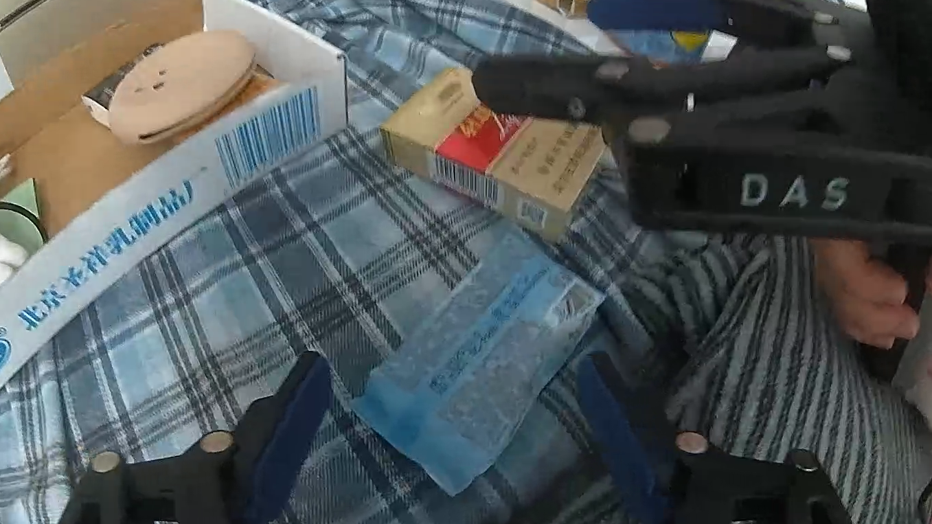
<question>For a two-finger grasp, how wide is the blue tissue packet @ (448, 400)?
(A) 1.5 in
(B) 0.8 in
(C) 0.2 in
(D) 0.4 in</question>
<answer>A</answer>
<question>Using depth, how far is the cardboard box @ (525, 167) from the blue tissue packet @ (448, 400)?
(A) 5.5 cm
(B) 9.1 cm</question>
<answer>B</answer>
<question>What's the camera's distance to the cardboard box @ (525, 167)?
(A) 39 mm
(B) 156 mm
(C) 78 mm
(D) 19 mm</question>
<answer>B</answer>
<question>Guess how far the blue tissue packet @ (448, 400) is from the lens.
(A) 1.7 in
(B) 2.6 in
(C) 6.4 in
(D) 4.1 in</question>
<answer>D</answer>
